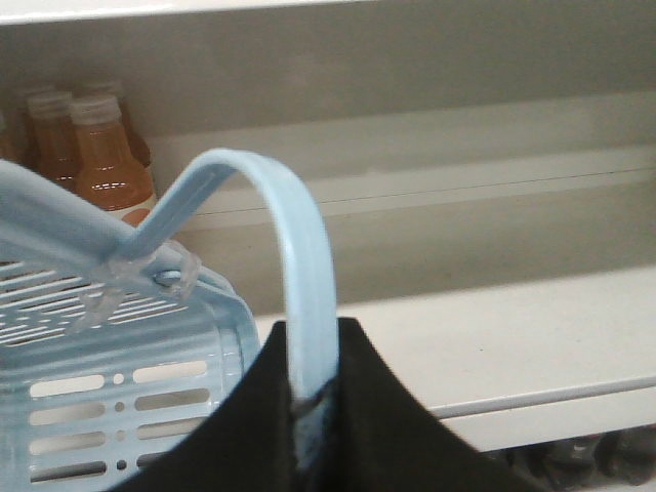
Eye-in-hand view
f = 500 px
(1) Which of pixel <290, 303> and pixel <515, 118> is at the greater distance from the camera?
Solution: Pixel <515, 118>.
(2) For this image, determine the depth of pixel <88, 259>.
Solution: About 148 millimetres.
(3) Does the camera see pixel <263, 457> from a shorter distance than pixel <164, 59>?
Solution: Yes.
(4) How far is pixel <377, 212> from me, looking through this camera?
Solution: About 666 millimetres.
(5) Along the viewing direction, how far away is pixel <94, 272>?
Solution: About 153 millimetres.
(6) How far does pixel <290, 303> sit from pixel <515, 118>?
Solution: About 630 millimetres.
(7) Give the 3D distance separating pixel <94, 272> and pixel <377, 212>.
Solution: About 535 millimetres.
